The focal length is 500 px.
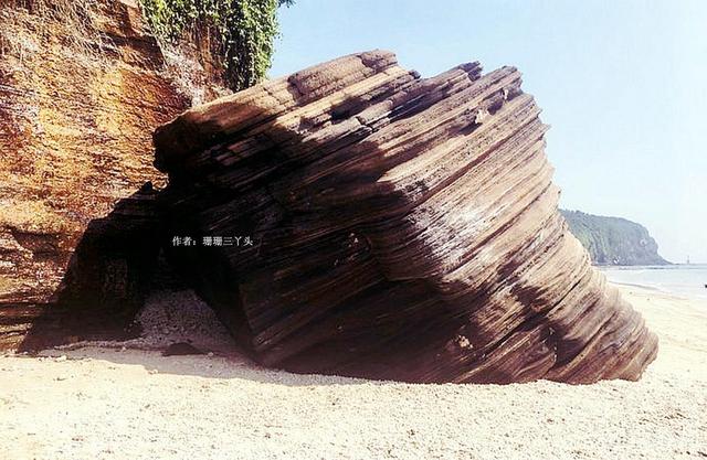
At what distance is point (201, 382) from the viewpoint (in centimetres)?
724

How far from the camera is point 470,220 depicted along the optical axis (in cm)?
798

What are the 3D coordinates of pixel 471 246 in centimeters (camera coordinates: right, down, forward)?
(184, 26, 780)

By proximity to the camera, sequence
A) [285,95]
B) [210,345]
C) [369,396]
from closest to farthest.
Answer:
[369,396] < [285,95] < [210,345]

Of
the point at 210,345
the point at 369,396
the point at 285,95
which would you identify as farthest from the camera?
the point at 210,345

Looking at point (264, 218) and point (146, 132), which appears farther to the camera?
point (146, 132)

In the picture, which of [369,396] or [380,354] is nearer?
[369,396]

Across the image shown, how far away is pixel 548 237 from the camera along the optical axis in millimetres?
9102

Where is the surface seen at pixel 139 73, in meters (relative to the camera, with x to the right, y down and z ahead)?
(-4.81, -3.53, 11.22)

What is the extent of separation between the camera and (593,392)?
7.95m

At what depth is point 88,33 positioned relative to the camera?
407 inches

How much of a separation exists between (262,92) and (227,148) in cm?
114

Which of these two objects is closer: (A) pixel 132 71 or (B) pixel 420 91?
(B) pixel 420 91

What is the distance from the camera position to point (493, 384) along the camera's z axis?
7.96 m

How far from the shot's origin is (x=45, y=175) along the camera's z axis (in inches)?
369

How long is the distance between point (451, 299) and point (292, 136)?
11.8 feet

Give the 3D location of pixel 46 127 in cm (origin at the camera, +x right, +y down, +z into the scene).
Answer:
(-582, -195, 947)

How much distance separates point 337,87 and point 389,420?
541cm

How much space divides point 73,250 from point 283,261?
4.45 metres

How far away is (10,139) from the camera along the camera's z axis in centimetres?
898

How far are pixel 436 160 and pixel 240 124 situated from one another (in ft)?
10.8

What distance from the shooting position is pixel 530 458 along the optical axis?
5105 millimetres

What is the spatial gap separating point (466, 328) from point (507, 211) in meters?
2.14
